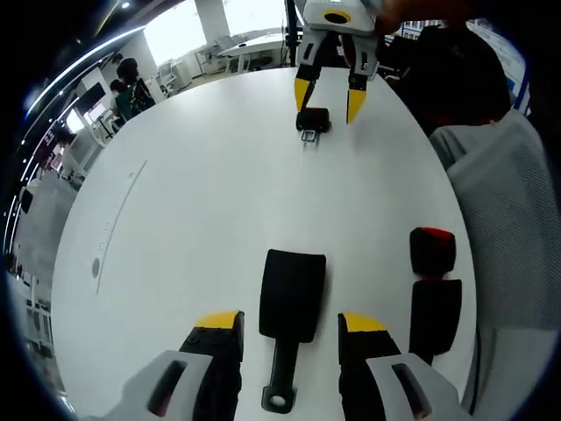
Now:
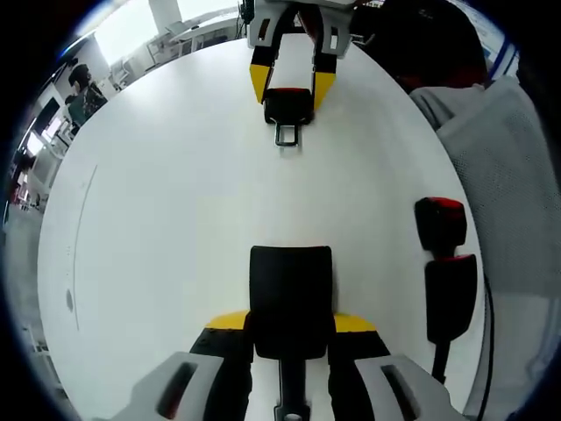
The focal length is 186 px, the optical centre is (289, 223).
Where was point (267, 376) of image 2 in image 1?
[263, 357]
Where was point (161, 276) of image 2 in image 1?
[195, 264]
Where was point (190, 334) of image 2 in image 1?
[208, 312]
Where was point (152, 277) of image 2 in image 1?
[187, 263]
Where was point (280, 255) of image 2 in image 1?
[290, 258]
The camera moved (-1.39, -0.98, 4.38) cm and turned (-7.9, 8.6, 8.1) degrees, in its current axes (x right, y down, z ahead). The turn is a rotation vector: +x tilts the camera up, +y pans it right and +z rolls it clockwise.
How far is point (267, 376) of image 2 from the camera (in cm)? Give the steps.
In image 1: (263, 357)
Lens distortion: too large to triangulate
Depth: about 10.7 cm
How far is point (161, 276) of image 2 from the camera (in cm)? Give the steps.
In image 1: (195, 264)
Lens distortion: too large to triangulate
Depth: about 13.2 cm
